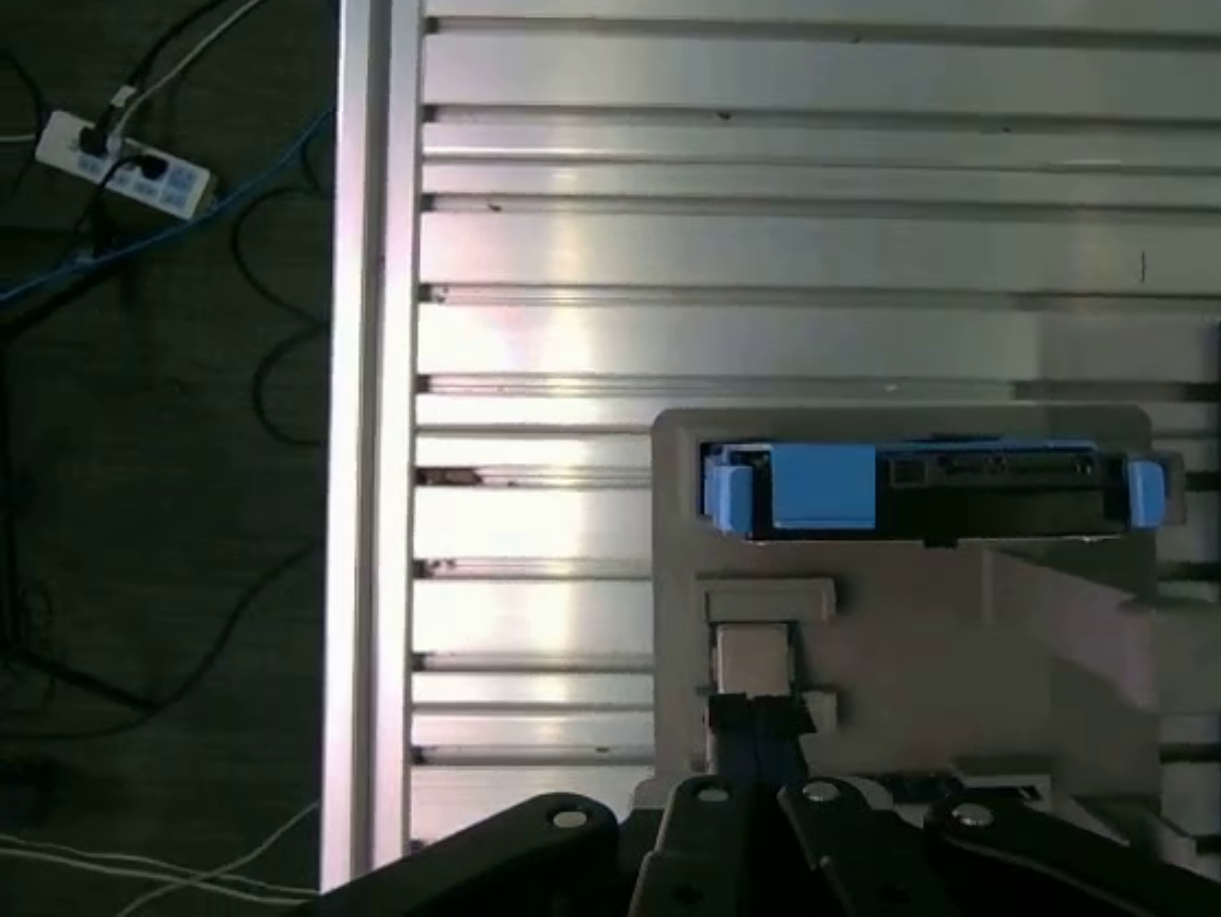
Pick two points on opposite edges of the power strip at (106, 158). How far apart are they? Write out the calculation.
Real size ≈ 24.1 cm
Endpoints: (44, 133), (208, 200)
Size in the image = √((208 − 44)² + (200 − 133)²) = 177 px
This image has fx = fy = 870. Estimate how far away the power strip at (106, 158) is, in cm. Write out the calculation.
Depth = focal length × real size / size in the image = 870 × 24.1 / 177 = 118.5 cm
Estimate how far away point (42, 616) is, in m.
1.169
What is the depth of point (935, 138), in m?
0.387
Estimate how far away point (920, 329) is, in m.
0.383
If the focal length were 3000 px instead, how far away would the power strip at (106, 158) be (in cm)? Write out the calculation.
Depth = focal length × real size / size in the image = 3000 × 24.1 / 177 = 408.5 cm
